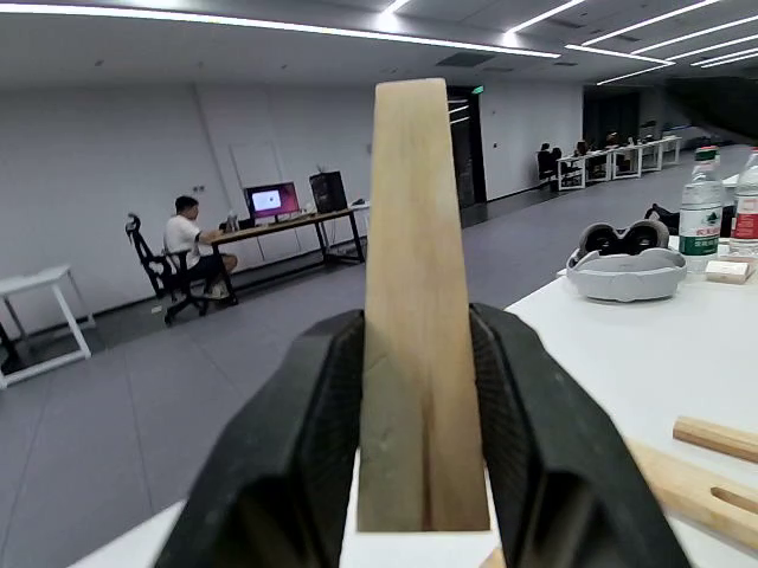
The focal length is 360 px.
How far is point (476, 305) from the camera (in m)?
0.09
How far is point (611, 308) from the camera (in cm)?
63.0
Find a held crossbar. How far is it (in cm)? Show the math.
Pixel: (415, 213)
Edges: (424, 79), (424, 531)
Apparent size = 531 - 79 = 452 px
Actual size ≈ 13.6 cm
Depth = focal length * actual size / apparent size = 360 * 13.6 / 452 = 10.8 cm
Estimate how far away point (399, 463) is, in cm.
8.1
